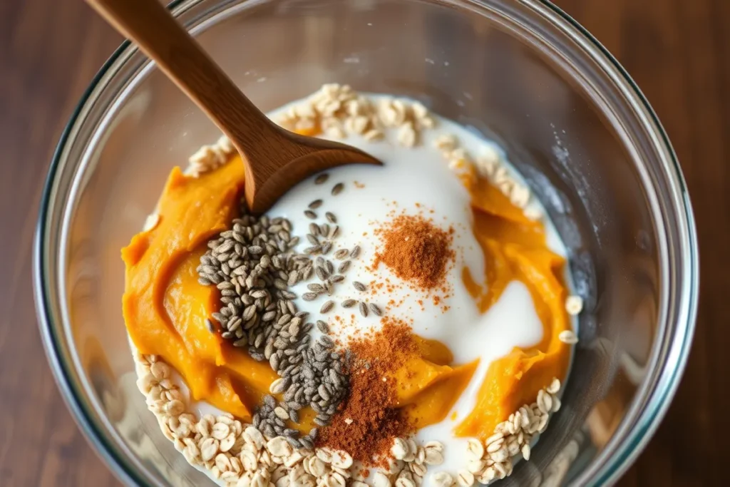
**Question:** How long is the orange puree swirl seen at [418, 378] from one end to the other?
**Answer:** 13.1 cm

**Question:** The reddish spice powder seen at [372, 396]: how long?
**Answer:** 4.2 cm

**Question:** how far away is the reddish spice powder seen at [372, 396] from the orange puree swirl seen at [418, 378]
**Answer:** 1.4 cm

